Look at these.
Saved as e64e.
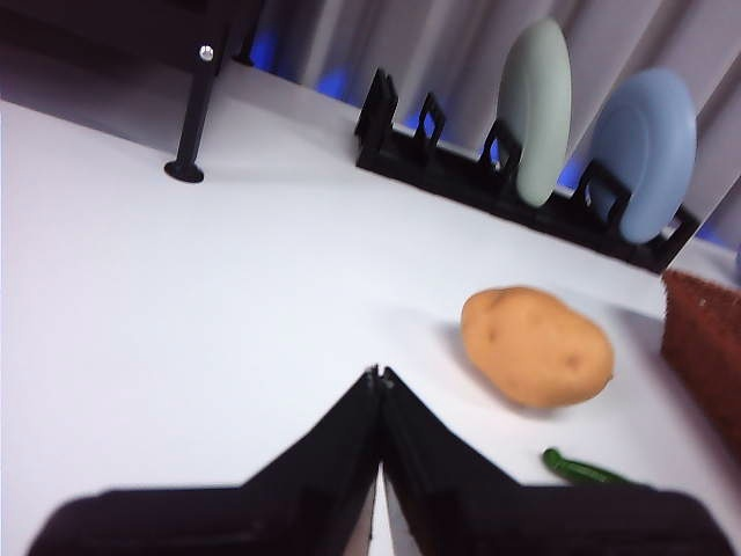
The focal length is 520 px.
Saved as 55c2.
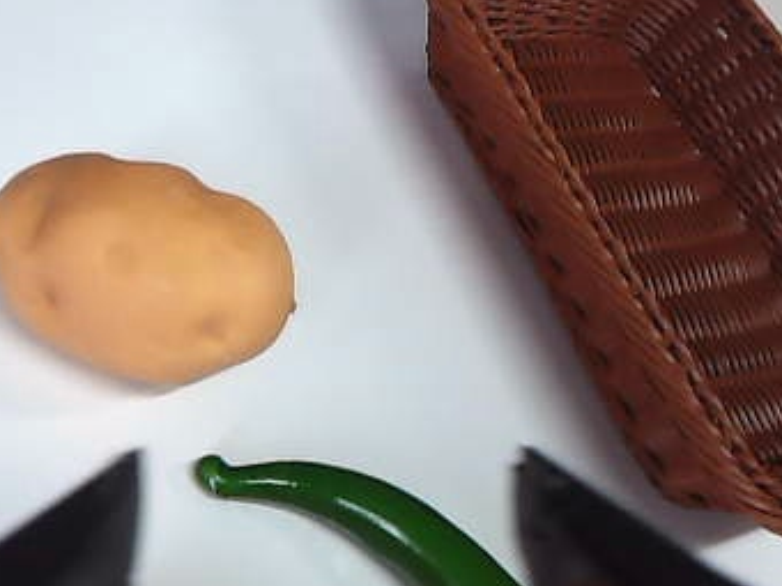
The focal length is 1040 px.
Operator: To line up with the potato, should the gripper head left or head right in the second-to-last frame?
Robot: right
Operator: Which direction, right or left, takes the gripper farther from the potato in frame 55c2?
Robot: right
